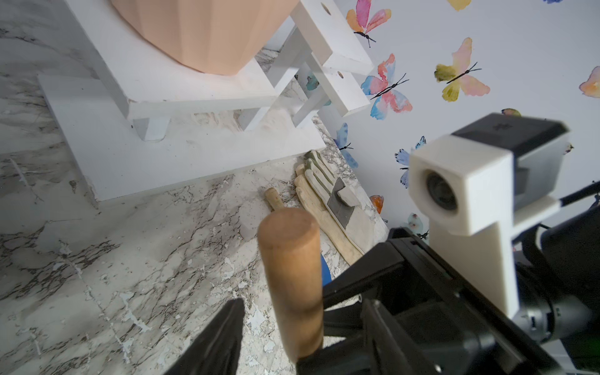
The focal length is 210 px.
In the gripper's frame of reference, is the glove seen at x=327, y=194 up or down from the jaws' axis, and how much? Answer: 13.9 centimeters down.
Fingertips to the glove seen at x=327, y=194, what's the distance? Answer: 39.9 centimeters.
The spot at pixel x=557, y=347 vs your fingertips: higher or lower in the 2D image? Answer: Lower.
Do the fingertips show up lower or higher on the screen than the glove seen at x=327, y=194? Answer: Lower.
